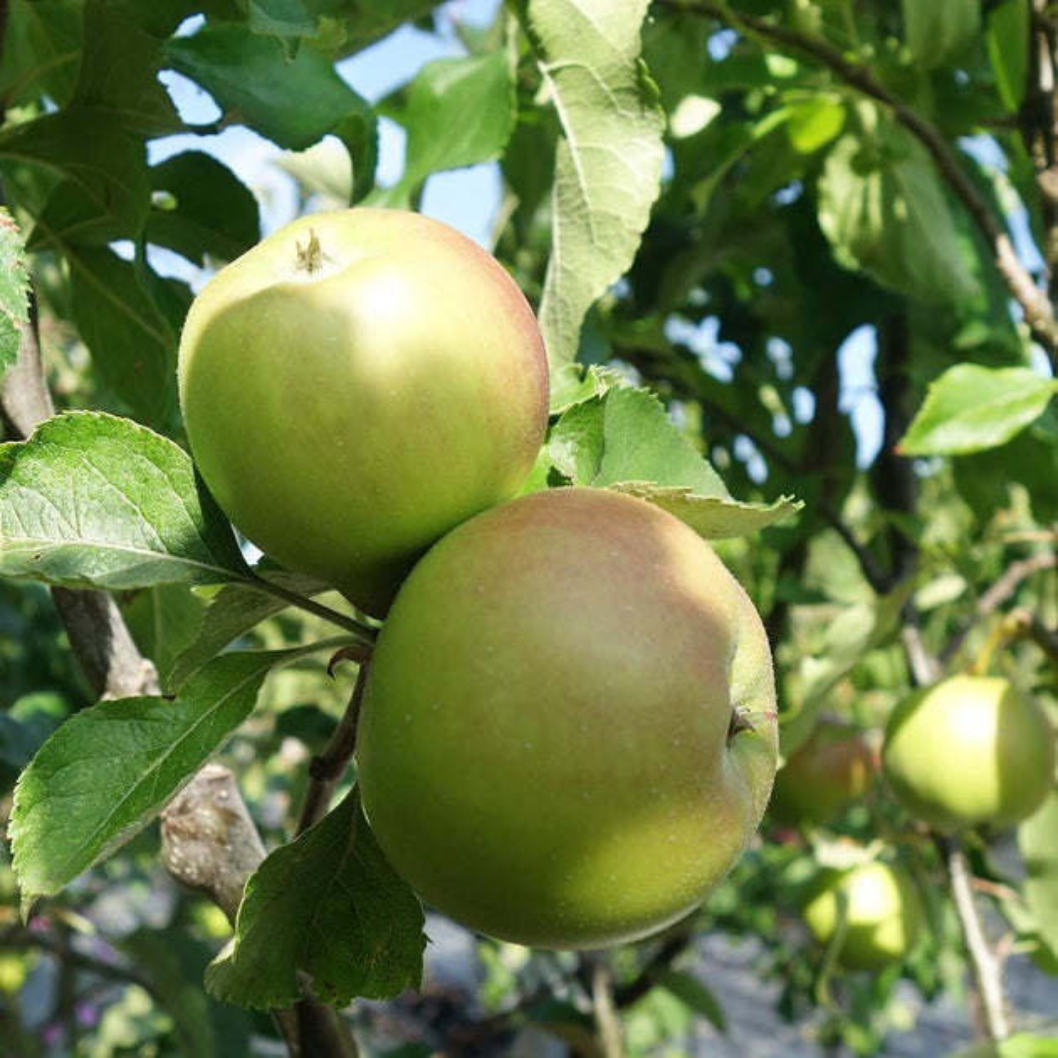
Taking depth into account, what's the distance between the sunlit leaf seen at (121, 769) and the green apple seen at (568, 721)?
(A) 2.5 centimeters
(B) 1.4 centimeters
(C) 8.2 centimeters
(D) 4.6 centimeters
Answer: (C) 8.2 centimeters
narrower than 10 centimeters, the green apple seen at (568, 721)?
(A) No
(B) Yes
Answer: (B) Yes
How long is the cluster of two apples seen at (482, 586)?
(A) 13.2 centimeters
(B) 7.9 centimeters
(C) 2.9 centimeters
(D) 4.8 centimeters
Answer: (A) 13.2 centimeters
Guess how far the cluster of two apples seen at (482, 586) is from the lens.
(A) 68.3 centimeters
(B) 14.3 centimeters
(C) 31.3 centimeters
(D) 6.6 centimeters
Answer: (C) 31.3 centimeters
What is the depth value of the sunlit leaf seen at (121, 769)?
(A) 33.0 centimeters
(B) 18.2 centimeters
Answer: (A) 33.0 centimeters
